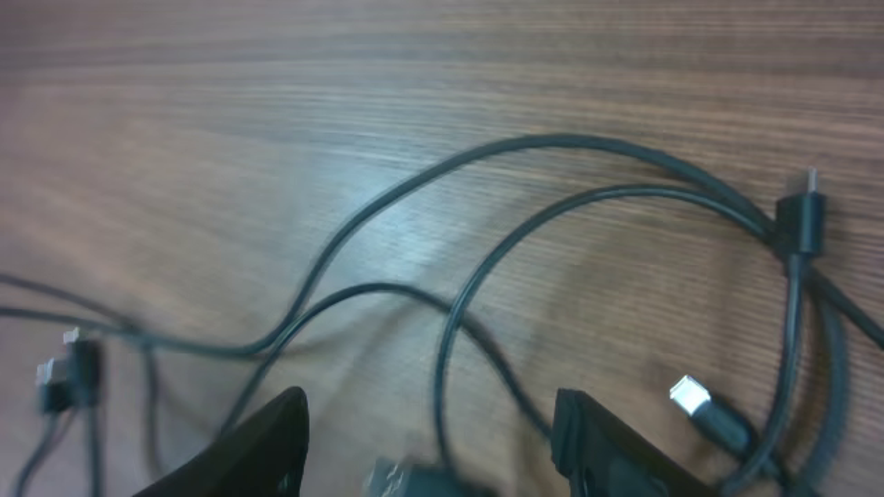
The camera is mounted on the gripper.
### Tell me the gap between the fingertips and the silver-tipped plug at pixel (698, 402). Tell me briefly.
The fingertips are 7.5 cm from the silver-tipped plug at pixel (698, 402).

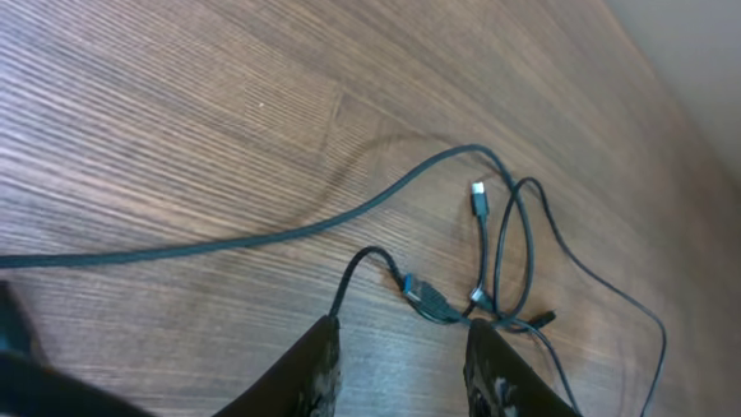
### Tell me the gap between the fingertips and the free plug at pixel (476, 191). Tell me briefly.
The fingertips are 20.4 cm from the free plug at pixel (476, 191).

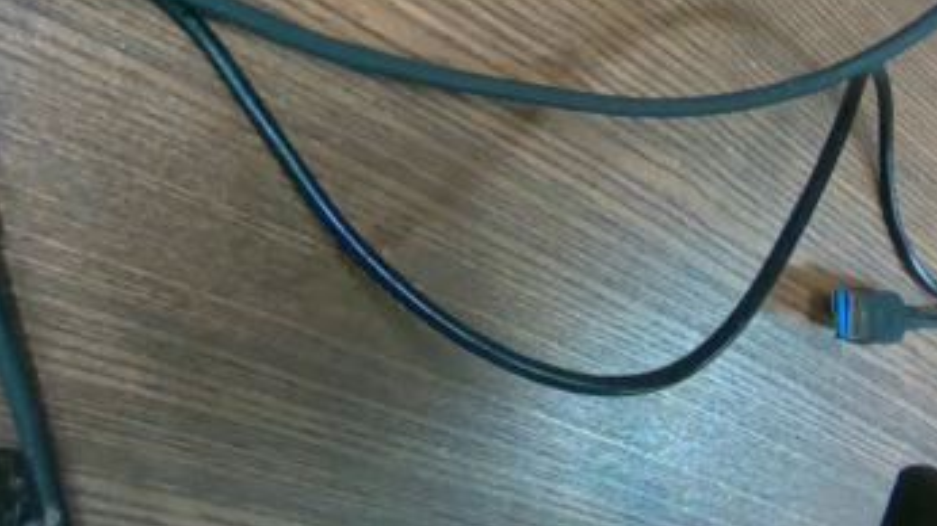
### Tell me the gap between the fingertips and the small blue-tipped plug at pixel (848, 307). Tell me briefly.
The fingertips are 16.7 cm from the small blue-tipped plug at pixel (848, 307).

